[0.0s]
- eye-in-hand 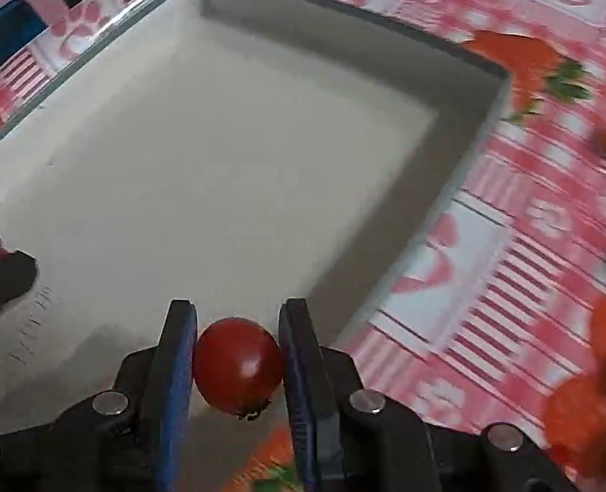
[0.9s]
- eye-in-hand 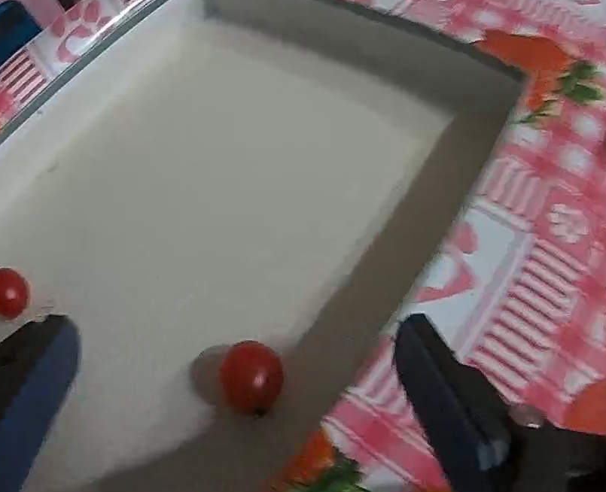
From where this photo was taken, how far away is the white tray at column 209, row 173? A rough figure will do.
8 in
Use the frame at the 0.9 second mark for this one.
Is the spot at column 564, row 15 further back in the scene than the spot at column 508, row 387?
yes
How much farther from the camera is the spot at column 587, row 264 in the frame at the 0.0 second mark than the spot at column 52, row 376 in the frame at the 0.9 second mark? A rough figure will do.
3 in
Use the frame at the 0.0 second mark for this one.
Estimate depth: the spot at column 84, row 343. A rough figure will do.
7 in
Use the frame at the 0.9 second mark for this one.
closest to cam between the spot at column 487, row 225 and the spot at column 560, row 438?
the spot at column 560, row 438
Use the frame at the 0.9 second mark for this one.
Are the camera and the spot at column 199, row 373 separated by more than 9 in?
no
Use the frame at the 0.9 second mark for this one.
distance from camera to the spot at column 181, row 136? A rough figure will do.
9 in
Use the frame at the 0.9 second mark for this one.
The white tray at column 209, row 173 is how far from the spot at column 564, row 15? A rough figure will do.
10 in
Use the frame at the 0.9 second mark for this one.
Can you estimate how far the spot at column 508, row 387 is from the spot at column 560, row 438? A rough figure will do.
3 in
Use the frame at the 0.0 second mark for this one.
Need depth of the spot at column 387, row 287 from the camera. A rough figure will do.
7 in
